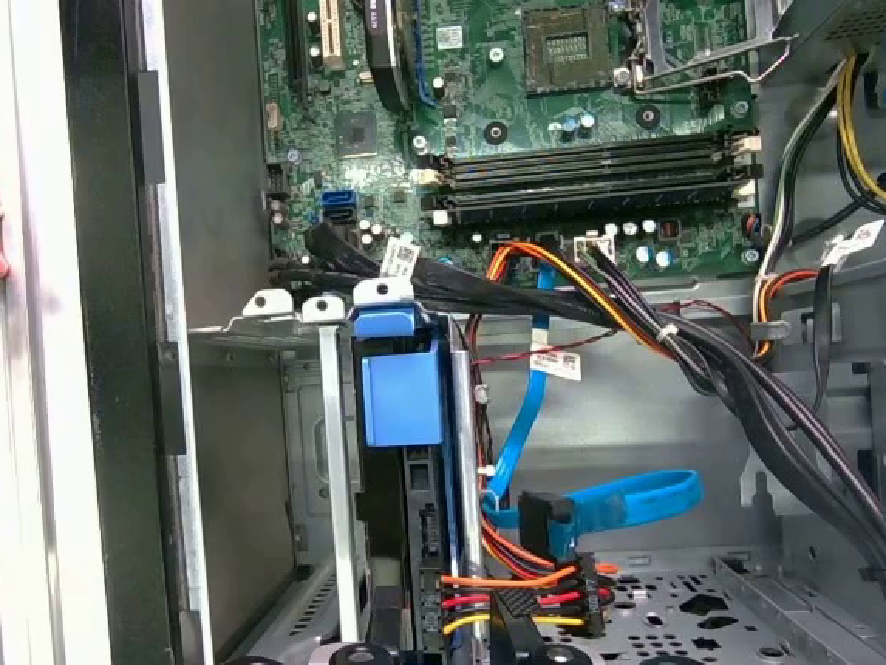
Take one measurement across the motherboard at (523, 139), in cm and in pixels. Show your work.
True size ~ 24.0 cm
Edges: (266, 139), (756, 139)
Size in pixels = 756 - 266 = 490 px
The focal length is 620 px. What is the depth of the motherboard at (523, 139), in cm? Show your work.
Depth = focal length * true size / size in pixels = 620 * 24.0 / 490 = 30.4 cm
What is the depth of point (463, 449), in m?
0.185
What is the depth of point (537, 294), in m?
0.259
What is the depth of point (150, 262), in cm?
17.1
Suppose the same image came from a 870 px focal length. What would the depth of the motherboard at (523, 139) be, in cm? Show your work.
Depth = focal length * true size / size in pixels = 870 * 24.0 / 490 = 42.6 cm
